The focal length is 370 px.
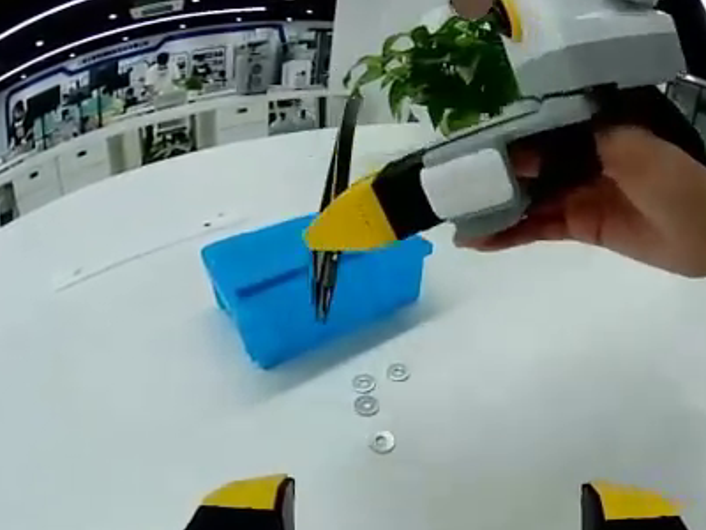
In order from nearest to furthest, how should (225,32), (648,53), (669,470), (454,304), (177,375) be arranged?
(648,53)
(669,470)
(177,375)
(454,304)
(225,32)

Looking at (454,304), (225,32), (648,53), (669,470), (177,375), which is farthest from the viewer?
(225,32)

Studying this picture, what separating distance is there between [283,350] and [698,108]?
6.278 m

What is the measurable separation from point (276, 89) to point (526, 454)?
126.66 inches

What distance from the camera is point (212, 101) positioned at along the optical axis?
2417mm

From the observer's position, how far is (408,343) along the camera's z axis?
278 mm

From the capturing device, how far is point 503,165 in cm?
11.7

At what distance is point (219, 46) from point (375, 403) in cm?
530.1

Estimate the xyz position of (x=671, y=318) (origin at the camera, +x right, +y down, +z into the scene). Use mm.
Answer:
(336, 51, 287)

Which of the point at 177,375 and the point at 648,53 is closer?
the point at 648,53

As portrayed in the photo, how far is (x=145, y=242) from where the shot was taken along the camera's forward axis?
45.3 cm

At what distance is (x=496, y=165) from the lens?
0.387 feet

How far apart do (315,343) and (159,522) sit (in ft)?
0.561

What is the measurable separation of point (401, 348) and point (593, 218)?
16.9 cm

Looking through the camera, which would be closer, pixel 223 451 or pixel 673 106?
pixel 673 106

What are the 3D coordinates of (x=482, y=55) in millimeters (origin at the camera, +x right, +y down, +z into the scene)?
(187, -346, 508)

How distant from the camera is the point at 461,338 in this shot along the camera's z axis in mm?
281

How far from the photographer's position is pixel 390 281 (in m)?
0.296

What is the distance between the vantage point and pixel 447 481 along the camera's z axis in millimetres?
176

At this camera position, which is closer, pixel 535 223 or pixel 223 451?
pixel 535 223

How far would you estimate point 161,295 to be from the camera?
34.4 cm

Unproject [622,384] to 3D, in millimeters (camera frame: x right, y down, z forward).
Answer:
(205, 91, 221)

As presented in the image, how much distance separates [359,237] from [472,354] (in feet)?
0.522
